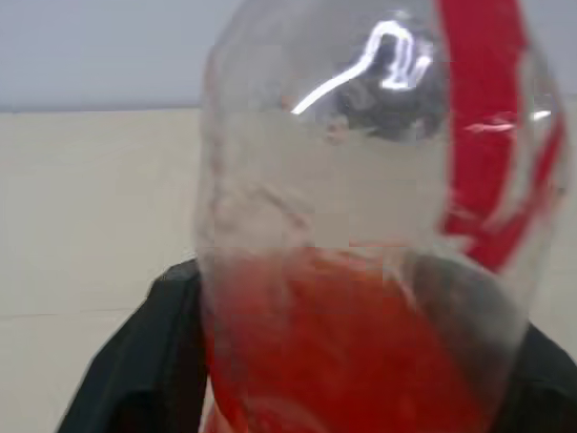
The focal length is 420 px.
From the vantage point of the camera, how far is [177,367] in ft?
0.206

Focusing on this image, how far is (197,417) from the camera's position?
7.0cm

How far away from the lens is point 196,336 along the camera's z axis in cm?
7.1

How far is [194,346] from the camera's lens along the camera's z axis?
70mm

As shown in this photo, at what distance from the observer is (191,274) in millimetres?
78

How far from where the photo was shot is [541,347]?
74 mm

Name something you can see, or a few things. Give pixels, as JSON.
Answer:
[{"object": "red drink", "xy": [346, 367]}]
